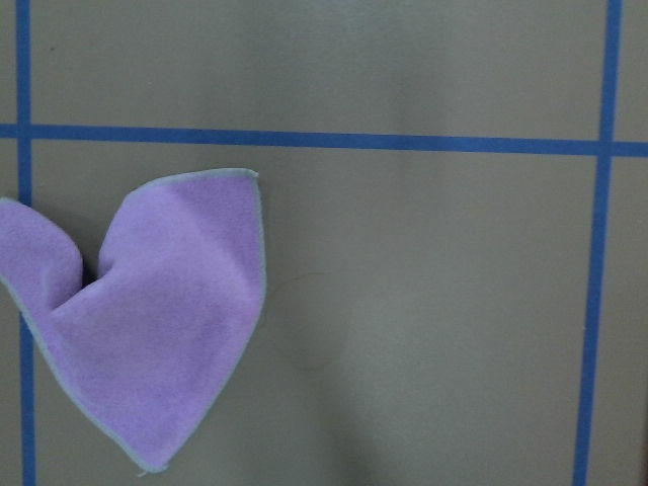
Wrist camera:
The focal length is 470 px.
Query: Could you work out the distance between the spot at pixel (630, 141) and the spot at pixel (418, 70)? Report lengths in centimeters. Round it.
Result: 15 cm.
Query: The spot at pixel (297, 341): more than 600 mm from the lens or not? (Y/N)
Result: N.
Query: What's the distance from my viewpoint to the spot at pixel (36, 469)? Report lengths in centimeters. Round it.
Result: 35 cm.
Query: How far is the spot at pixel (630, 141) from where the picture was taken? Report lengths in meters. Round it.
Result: 0.32 m.
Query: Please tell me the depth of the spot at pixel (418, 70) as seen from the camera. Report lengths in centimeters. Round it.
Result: 32 cm.
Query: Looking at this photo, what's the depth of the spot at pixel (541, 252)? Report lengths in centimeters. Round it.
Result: 32 cm.
